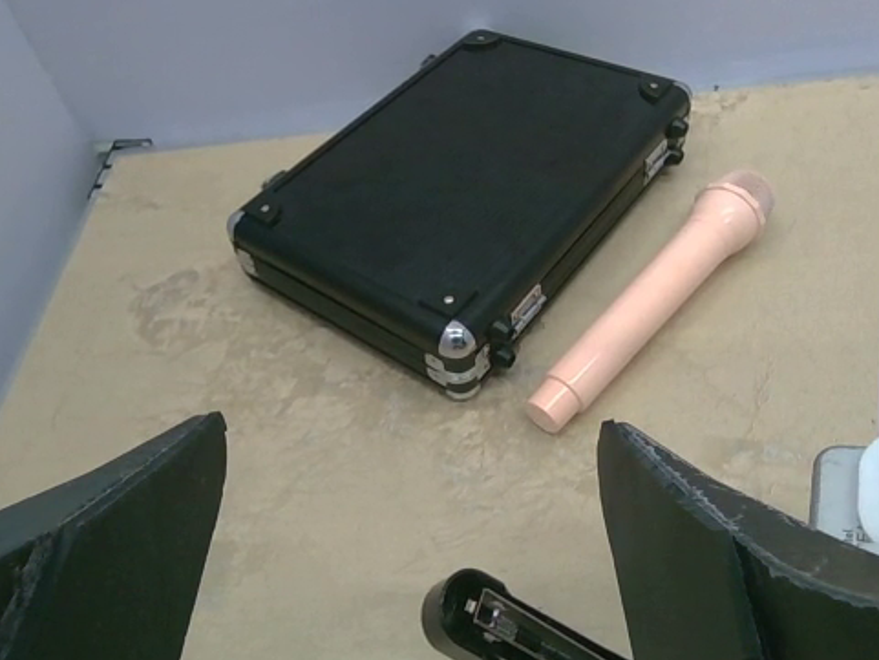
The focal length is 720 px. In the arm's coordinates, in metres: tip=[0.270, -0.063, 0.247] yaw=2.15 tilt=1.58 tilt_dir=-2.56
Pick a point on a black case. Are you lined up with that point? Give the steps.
Black case: pixel (457, 187)
Spot straight below the gripper: (476, 654)
Gap right in the image ≈ -0.007 m
Gap up in the image ≈ 0.303 m
Image right, in the arm's axes = (cos(yaw), sin(yaw)) = (cos(2.15), sin(2.15)) = (-0.547, 0.837)
Image up, in the arm's axes = (-sin(yaw), cos(yaw)) = (-0.837, -0.547)
Move = gap right × image right + gap up × image up = -0.007 × (-0.547, 0.837) + 0.303 × (-0.837, -0.547) = (-0.250, -0.172) m
Goal = tip + move = (0.270, -0.063) + (-0.250, -0.172) = (0.020, -0.235) m
Length of the move = √((-0.250)² + (-0.172)²) = 0.303 m
Lined up (within 0.02 m)? 0.303 ≥ 0.02, so no
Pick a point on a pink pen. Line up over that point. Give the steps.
Pink pen: pixel (647, 306)
Spot straight below the gripper: (476, 654)
Gap right in the image ≈ 0.104 m
Gap up in the image ≈ 0.214 m
Image right, in the arm's axes = (cos(yaw), sin(yaw)) = (cos(2.15), sin(2.15)) = (-0.547, 0.837)
Image up, in the arm's axes = (-sin(yaw), cos(yaw)) = (-0.837, -0.547)
Move = gap right × image right + gap up × image up = 0.104 × (-0.547, 0.837) + 0.214 × (-0.837, -0.547) = (-0.236, -0.030) m
Goal = tip + move = (0.270, -0.063) + (-0.236, -0.030) = (0.034, -0.093) m
Length of the move = √((-0.236)² + (-0.030)²) = 0.238 m
Lined up to begin with (within 0.02 m)? 0.238 ≥ 0.02, so no
